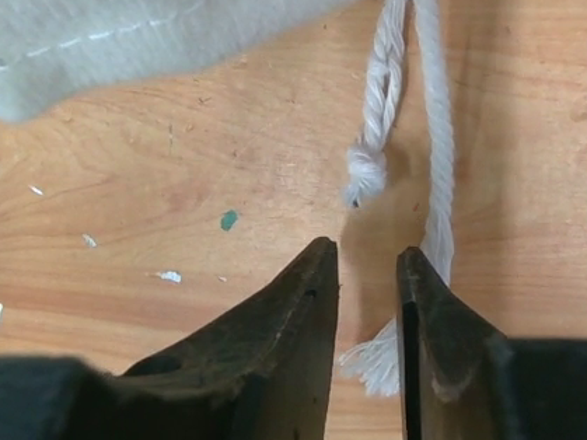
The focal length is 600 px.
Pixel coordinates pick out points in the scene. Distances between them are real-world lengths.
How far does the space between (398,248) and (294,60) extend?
0.055 metres

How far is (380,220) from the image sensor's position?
0.156 m

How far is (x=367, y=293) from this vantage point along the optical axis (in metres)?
0.162

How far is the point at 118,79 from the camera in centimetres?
7.7

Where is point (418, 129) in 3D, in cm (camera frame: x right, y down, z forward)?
(3.2, -2.3, 14.8)

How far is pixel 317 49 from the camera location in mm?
151

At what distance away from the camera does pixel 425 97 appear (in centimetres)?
14.5

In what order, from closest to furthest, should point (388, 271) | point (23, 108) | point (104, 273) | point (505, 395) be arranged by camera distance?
point (505, 395) < point (23, 108) < point (388, 271) < point (104, 273)

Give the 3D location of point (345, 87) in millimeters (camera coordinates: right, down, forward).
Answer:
(14, -34, 151)

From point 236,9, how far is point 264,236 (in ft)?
0.323

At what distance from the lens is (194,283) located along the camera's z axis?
17.8 centimetres

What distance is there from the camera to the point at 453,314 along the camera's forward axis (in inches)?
3.71

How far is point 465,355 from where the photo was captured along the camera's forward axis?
7.7 cm

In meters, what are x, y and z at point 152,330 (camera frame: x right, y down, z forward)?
(-0.040, 0.032, 0.186)

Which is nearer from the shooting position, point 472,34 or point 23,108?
point 23,108

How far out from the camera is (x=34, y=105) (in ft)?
0.254

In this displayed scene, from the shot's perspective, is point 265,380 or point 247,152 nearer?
point 265,380

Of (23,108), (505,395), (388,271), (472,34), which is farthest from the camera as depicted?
(388,271)

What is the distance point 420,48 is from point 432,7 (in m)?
0.010

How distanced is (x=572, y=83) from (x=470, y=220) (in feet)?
0.138

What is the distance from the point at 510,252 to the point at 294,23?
0.312 ft

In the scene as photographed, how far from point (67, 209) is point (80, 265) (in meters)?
0.017

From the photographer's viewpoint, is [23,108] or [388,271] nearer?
[23,108]
